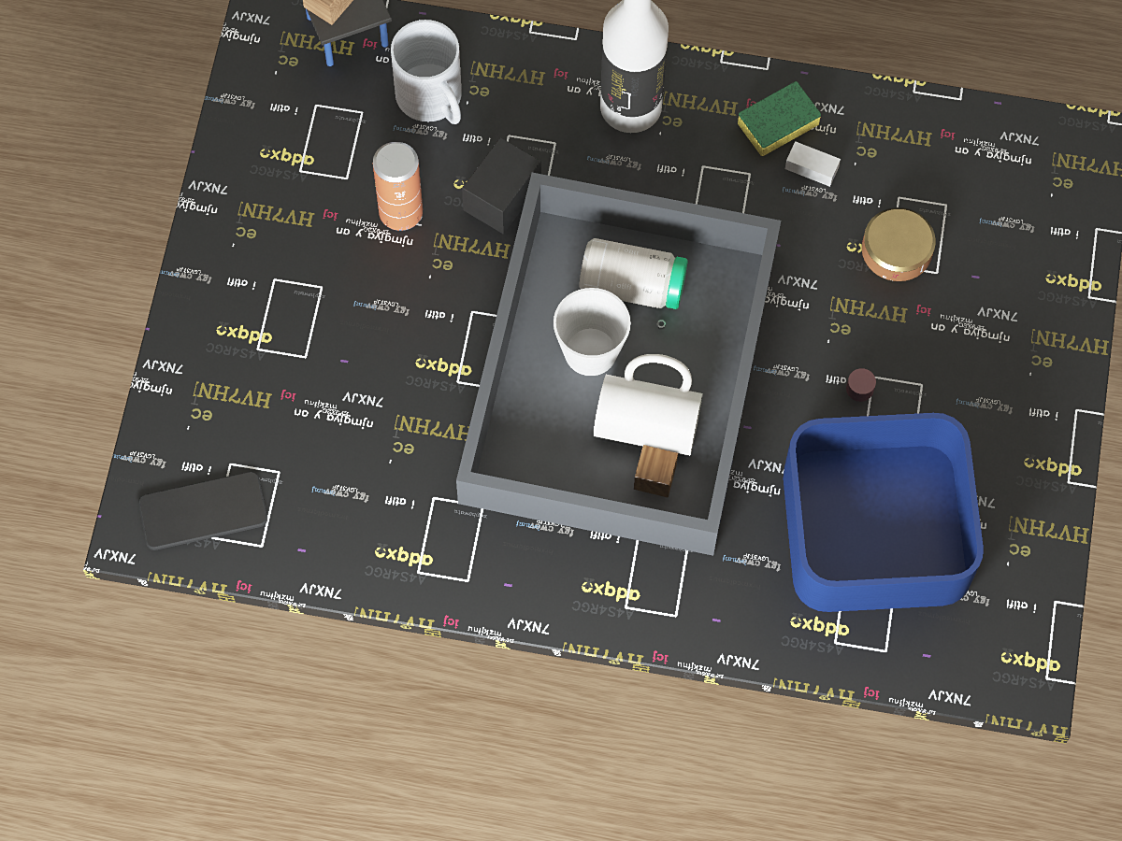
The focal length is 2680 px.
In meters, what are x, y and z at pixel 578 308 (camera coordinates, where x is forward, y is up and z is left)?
(3.133, 0.130, -0.020)

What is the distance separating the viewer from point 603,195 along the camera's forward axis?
3165 millimetres

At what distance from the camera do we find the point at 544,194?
319.3cm

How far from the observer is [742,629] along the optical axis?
304.2cm

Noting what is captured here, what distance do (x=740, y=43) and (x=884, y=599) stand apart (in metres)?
1.41

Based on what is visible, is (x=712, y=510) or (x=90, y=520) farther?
(x=90, y=520)

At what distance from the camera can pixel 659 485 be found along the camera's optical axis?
3069 mm

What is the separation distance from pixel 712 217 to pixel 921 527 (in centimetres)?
43.8

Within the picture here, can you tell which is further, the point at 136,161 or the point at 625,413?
the point at 136,161

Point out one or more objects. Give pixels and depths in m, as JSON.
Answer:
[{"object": "mug", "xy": [649, 409], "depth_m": 3.062}, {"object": "phone", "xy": [202, 510], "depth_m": 3.083}]

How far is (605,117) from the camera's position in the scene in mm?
3282

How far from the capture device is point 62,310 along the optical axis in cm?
399.9

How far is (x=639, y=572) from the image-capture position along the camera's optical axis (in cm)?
306.7

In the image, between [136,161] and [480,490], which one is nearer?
[480,490]

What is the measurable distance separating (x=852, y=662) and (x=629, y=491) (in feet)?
1.06

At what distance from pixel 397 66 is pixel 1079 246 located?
2.774ft

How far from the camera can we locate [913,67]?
164.01 inches

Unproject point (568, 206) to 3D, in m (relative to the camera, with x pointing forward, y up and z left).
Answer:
(3.209, 0.256, -0.008)
